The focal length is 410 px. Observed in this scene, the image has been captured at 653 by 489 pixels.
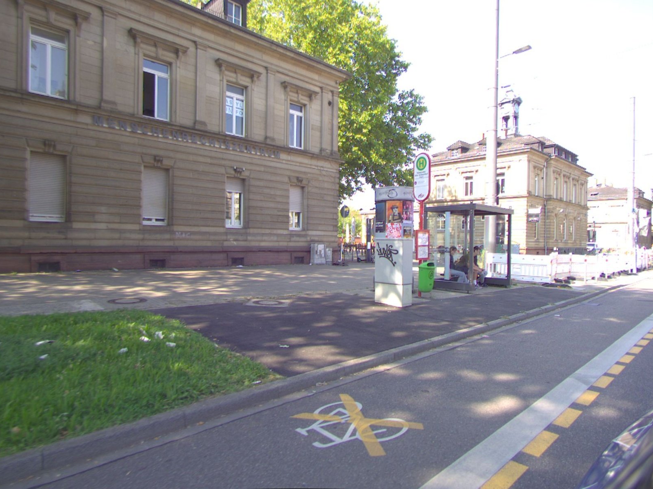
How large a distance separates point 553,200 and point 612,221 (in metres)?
43.0

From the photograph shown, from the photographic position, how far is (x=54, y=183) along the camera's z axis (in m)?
12.5

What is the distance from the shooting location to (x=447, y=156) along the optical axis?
47002 millimetres

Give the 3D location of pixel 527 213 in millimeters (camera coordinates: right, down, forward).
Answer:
(19495, -2886, 40895)

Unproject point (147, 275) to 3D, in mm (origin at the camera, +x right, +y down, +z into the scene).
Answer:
(-5574, 921, 12290)

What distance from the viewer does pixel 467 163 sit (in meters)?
45.3

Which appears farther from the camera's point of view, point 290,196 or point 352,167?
point 352,167

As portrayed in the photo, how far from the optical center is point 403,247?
29.0 feet

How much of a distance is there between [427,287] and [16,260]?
39.0 ft

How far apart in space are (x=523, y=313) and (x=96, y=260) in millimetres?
12637

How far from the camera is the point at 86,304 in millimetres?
7619

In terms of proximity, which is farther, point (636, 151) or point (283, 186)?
point (636, 151)

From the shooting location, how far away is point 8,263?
11493 millimetres

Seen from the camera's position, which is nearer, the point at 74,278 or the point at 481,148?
the point at 74,278

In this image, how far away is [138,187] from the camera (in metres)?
14.1

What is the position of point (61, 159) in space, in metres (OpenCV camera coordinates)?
(-8.64, -2.67, 12.66)

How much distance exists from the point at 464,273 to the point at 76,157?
1281 centimetres

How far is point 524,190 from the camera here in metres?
41.0

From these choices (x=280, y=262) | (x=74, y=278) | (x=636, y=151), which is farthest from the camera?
(x=636, y=151)

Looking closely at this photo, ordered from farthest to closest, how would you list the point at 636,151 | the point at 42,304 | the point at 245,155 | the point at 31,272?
the point at 636,151 > the point at 245,155 > the point at 31,272 > the point at 42,304

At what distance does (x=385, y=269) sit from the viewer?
919cm

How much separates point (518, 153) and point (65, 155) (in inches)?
1586

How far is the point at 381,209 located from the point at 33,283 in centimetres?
910
